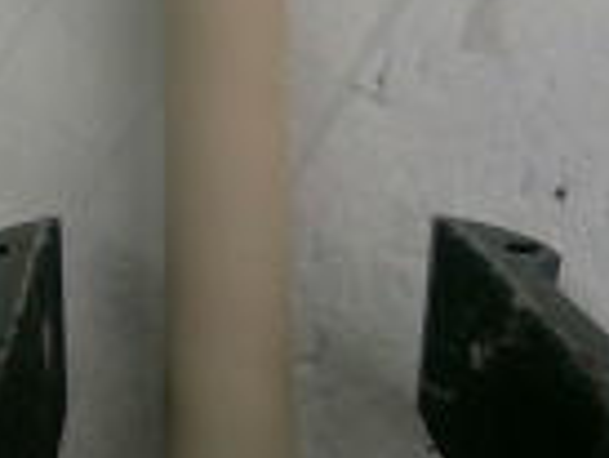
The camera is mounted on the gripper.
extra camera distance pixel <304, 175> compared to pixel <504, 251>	31 millimetres.
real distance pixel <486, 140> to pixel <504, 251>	37 millimetres.
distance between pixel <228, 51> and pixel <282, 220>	21 millimetres.
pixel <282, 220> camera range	115 millimetres.
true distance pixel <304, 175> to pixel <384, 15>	24 millimetres.
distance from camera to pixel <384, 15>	126 millimetres.
